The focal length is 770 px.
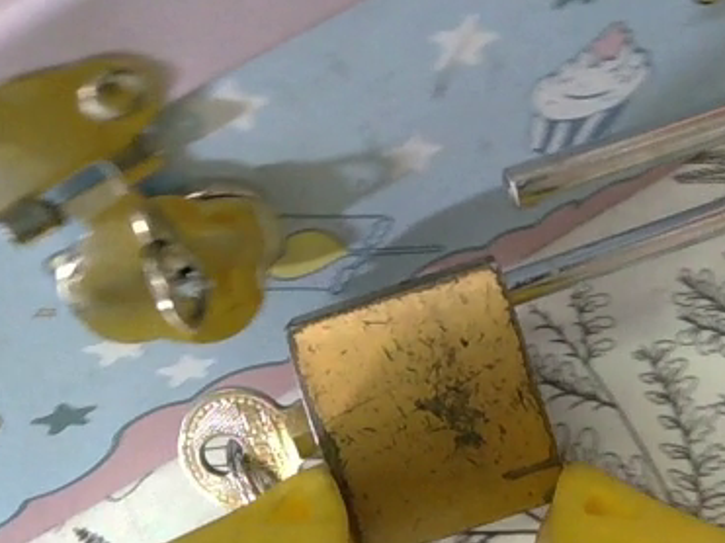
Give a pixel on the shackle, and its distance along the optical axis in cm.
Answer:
(686, 129), 8.5 cm

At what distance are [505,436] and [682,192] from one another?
0.050m

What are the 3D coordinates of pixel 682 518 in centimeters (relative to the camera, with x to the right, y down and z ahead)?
(3.3, 2.5, 7.6)

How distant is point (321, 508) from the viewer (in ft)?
0.276

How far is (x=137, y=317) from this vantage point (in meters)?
0.084

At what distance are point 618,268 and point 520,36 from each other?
0.037 meters

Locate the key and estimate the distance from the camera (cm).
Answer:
(223, 446), 10.3 cm

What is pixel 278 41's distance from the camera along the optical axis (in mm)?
67

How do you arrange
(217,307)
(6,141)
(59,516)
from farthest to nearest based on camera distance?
(59,516), (217,307), (6,141)

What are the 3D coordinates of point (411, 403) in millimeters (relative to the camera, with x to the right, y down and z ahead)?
(6, 15, 87)

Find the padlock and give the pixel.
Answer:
(423,403)

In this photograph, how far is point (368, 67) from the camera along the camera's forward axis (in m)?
0.073

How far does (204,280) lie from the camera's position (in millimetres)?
82

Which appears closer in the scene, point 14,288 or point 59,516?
point 14,288

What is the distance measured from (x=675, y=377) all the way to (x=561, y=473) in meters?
0.024

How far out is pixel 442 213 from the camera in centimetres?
9.8

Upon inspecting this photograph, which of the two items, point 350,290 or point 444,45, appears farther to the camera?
point 350,290

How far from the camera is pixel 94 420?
0.104 m

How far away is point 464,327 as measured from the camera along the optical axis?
0.280 feet
